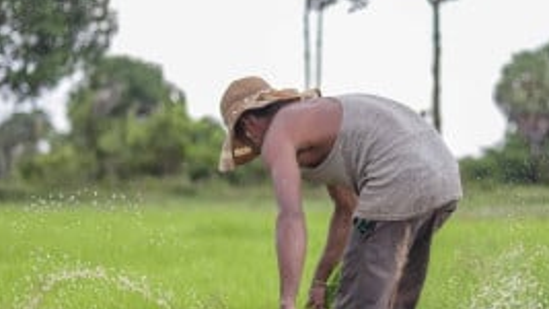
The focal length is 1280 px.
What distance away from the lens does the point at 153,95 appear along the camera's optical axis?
113 feet

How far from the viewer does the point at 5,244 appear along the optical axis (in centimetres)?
1048

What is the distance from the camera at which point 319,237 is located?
10.2 metres

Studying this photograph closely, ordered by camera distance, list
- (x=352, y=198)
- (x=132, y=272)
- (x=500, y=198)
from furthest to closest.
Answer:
(x=500, y=198), (x=132, y=272), (x=352, y=198)

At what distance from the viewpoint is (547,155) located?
9161 millimetres

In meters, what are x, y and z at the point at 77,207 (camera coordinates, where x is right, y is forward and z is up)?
(-2.47, 16.15, -0.66)

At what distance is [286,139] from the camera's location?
4.41m

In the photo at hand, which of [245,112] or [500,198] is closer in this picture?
[245,112]

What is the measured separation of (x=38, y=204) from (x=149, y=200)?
4414mm

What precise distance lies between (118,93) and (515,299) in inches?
849

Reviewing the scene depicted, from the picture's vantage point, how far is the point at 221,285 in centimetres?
747

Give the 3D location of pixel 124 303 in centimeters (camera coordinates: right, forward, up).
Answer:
(-73, 630, -73)

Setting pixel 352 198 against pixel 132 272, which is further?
pixel 132 272

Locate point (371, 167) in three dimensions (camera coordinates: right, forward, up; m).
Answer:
(0.35, 4.60, -0.05)

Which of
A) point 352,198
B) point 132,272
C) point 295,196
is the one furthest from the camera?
point 132,272

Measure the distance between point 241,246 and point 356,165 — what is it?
600cm

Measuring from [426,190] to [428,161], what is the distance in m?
0.12

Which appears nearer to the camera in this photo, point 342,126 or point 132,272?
point 342,126

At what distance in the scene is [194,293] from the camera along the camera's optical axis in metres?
6.90

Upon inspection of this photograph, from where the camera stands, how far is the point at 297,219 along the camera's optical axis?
162 inches

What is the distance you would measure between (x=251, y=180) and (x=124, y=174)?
400cm

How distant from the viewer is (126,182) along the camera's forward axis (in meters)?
20.2

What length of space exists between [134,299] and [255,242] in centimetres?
443
